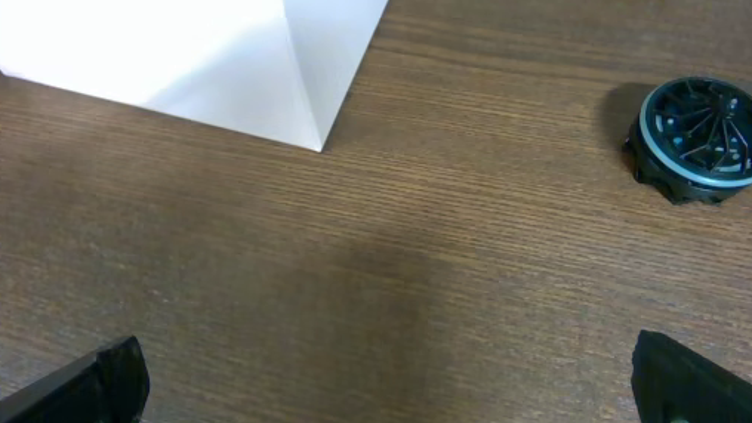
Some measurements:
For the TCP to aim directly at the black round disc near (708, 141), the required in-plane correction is 130 millimeters to the right and 10 millimeters up.
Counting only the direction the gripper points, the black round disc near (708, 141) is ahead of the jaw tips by 107 millimeters.
